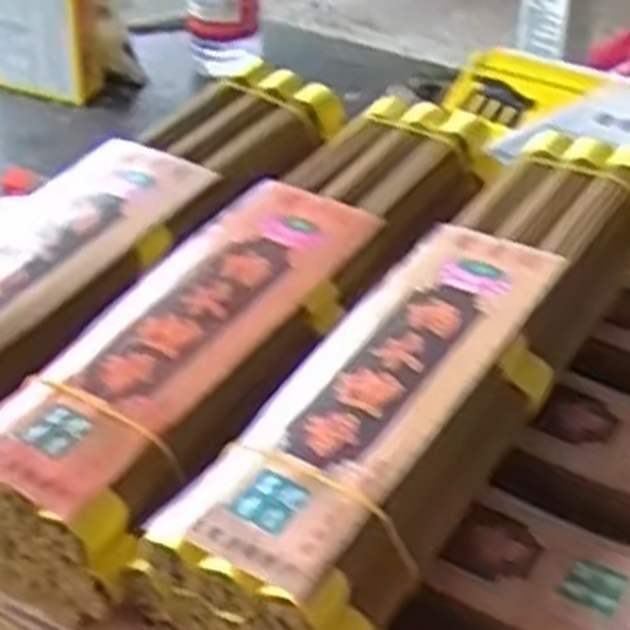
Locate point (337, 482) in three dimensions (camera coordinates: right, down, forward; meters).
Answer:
(0.007, 0.055, 0.386)

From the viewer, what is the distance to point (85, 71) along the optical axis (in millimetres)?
951

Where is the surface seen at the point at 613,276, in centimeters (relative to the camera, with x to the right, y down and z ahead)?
(13.1, -1.7, 51.5)

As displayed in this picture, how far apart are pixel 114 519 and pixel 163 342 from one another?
0.077 metres

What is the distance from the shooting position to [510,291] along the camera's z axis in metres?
0.468

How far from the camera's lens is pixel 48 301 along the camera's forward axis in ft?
1.535

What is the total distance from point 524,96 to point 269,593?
46.9cm

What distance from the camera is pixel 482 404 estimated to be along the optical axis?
0.432m

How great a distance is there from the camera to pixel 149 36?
102.7cm

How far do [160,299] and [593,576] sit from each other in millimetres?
200

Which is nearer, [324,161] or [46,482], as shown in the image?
[46,482]

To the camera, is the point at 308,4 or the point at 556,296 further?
the point at 308,4

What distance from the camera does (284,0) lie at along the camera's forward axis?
7.487 ft

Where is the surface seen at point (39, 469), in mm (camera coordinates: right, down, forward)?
(-90, 51, 384)

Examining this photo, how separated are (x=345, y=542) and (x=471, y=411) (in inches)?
3.27

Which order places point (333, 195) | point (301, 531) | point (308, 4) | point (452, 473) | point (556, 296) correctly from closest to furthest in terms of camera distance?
point (301, 531) → point (452, 473) → point (556, 296) → point (333, 195) → point (308, 4)

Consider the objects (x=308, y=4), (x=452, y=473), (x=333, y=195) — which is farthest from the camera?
(x=308, y=4)

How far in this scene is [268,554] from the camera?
0.361m

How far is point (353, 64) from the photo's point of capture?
999 millimetres

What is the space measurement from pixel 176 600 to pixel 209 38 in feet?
2.229

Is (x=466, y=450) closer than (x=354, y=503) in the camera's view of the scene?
No

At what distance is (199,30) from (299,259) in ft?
1.847

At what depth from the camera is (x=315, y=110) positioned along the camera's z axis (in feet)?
1.990
